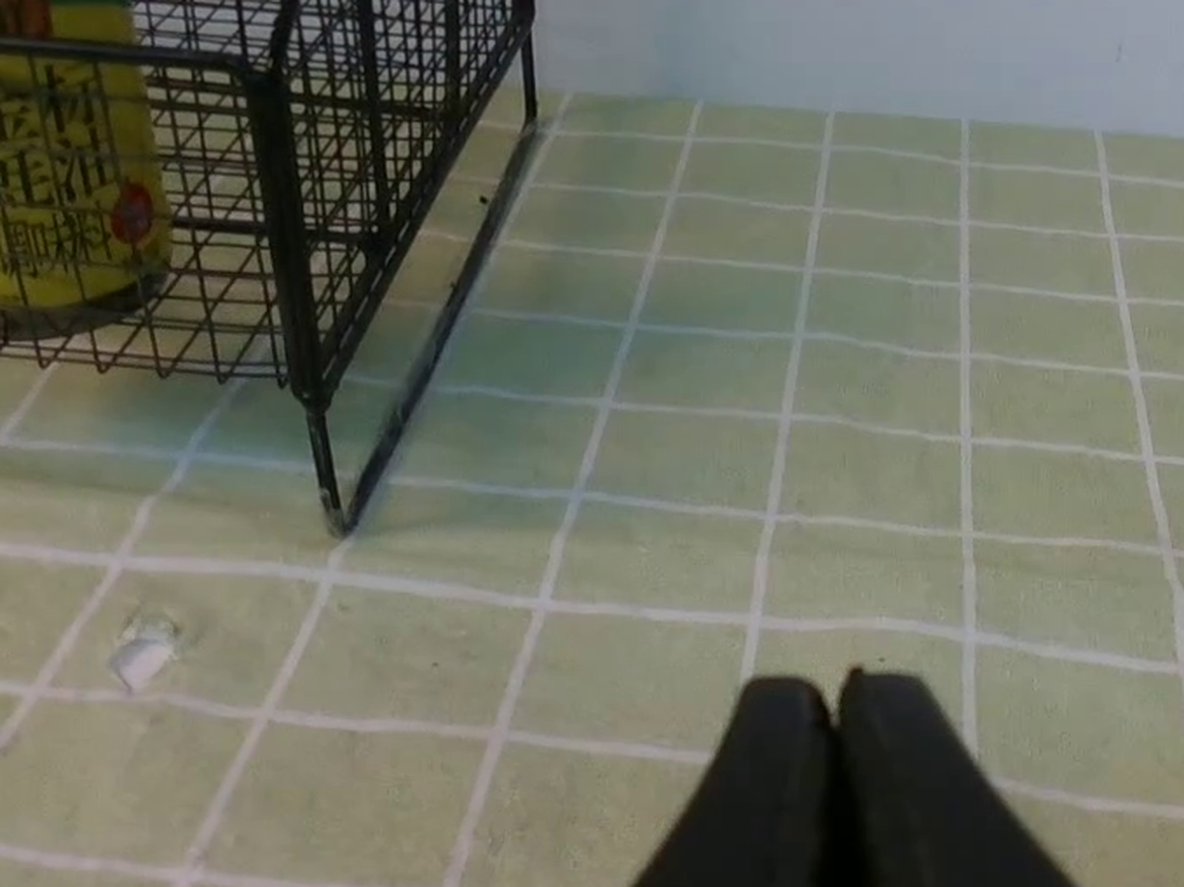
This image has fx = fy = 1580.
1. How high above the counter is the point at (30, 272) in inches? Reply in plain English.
It's 2 inches up.
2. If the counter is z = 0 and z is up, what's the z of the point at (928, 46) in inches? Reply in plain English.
Its height is 1 inch.
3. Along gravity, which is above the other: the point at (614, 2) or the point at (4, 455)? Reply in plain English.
It's the point at (614, 2).
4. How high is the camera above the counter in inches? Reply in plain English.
The camera is at 10 inches.
